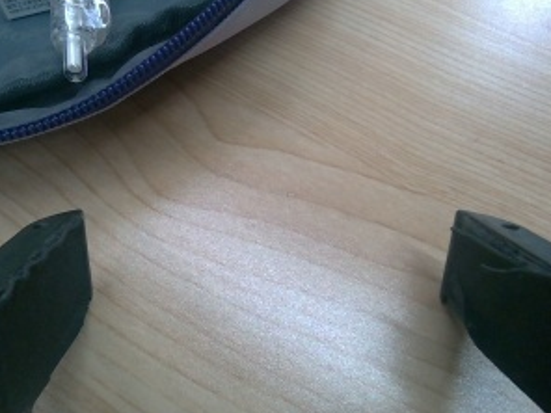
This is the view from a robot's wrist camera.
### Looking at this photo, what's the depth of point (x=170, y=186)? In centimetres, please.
roughly 11.1 cm

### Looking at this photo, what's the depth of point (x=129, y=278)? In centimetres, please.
roughly 9.8 cm

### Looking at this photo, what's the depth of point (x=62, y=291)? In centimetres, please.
roughly 7.1 cm

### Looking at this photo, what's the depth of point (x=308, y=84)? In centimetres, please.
roughly 13.3 cm

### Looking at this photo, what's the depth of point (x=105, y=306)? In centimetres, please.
roughly 9.4 cm

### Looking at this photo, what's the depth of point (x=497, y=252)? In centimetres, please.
roughly 7.6 cm

